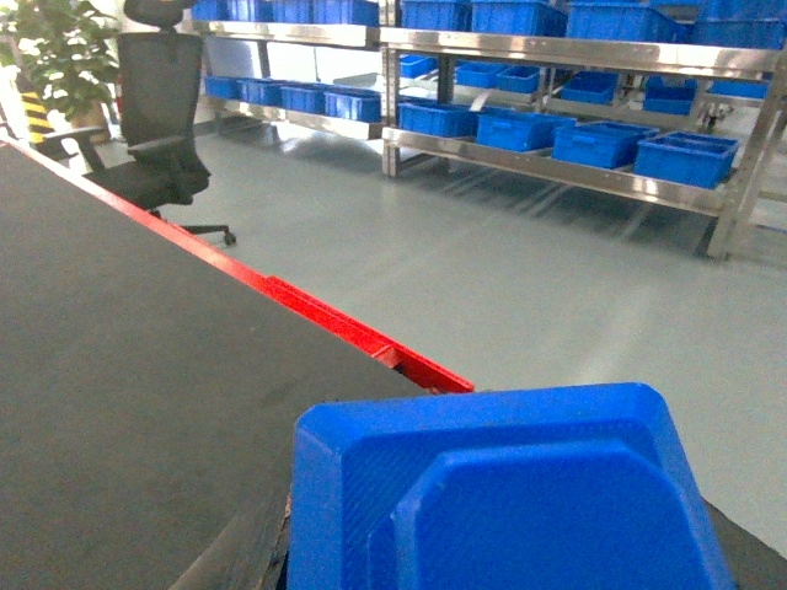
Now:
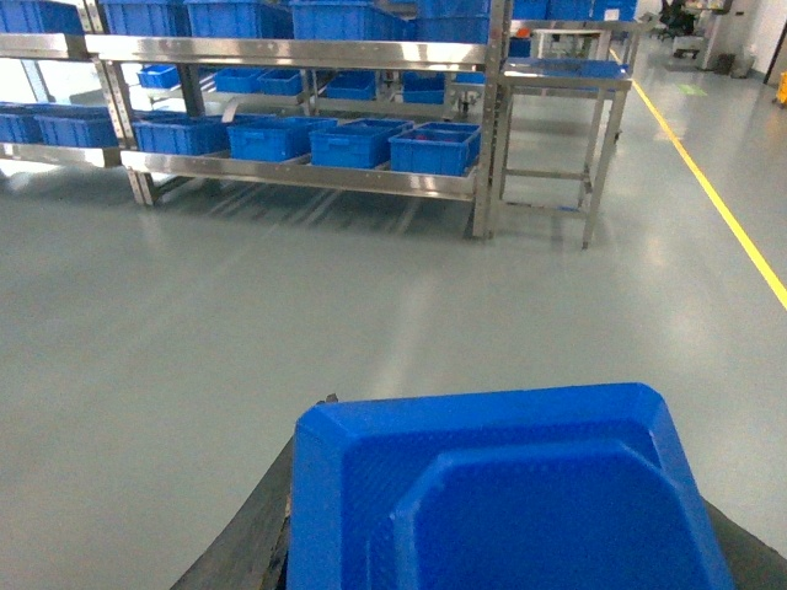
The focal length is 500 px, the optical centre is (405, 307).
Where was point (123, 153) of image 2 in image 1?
[384, 128]
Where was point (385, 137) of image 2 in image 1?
[634, 139]
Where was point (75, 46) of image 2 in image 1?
[371, 36]
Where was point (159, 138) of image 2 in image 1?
[417, 118]
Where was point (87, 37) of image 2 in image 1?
[382, 29]
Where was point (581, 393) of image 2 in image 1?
on the gripper
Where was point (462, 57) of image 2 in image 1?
[748, 63]
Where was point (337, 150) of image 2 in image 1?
[580, 148]
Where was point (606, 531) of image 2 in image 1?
on the gripper
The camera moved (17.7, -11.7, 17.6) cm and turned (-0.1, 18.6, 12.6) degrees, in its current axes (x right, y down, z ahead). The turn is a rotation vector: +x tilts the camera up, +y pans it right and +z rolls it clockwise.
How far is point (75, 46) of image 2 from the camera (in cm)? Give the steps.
In image 1: (371, 36)
Lens distortion: small
Without the rotation = (371, 36) rotated by (0.1, -18.6, -12.6) degrees = (132, 42)
Parallax in x = 132 − 75 = 57 px
Pixels from centre = 132 − 405 = -273 px
Depth = (focal length × move right − pixels from centre × move ahead) ÷ parallax = (500 × 17.7 − (-273) × 17.6) ÷ 57 = (8850 − (-4804.8)) ÷ 57 = 13654.8 ÷ 57 = 239.6 cm
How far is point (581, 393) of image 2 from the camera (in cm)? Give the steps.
In image 1: it moves with the camera, so can't triangulate
Depth by eye ≈ 6.8 cm
